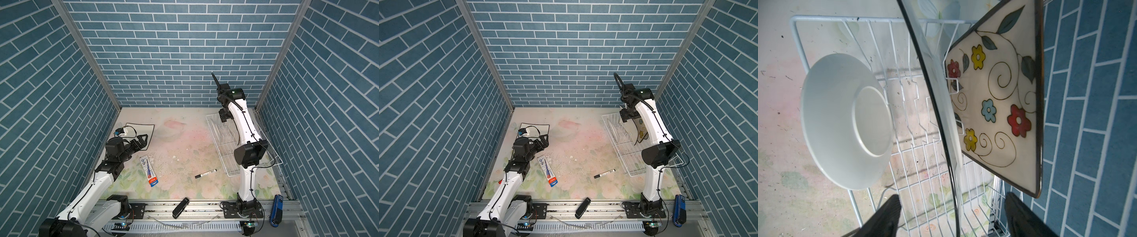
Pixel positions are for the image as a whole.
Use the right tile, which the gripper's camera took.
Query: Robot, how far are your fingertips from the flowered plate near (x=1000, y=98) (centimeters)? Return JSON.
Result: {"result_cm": 14.6}
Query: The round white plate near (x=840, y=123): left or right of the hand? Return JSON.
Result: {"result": "left"}
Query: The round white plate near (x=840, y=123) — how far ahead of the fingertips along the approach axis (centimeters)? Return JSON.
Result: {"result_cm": 7.0}
